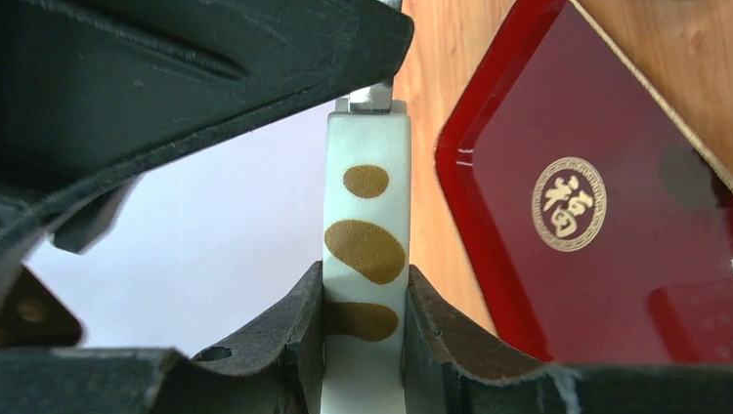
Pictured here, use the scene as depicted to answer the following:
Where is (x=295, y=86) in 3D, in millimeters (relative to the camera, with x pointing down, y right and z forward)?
(-24, -14, 86)

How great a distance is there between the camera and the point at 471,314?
342mm

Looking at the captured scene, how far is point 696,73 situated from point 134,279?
53.5 centimetres

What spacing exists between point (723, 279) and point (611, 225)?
57 millimetres

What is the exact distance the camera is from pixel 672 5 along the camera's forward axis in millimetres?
195

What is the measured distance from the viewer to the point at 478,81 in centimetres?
31.1

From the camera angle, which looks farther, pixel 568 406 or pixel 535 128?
pixel 535 128

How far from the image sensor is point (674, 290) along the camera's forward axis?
0.186 meters

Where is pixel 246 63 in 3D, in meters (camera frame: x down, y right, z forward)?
(-0.028, -0.023, 0.083)

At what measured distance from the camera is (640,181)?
8.04 inches

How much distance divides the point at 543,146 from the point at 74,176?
0.252 meters

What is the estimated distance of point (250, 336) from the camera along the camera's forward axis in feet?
0.271

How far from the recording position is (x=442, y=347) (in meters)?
0.078

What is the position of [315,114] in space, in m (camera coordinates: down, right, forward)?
(-0.131, -0.073, 0.609)

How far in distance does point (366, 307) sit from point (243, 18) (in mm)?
76

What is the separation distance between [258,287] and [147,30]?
48.4 cm

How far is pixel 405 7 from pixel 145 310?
17.83 inches

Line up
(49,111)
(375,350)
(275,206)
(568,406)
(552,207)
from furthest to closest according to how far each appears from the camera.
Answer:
(275,206) > (552,207) > (375,350) > (49,111) > (568,406)

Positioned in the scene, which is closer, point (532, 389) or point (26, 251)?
point (532, 389)

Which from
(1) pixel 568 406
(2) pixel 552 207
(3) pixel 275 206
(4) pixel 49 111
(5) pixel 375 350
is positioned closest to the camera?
(1) pixel 568 406

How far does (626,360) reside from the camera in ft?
0.678

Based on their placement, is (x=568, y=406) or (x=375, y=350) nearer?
(x=568, y=406)

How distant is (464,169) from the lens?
35.1 cm
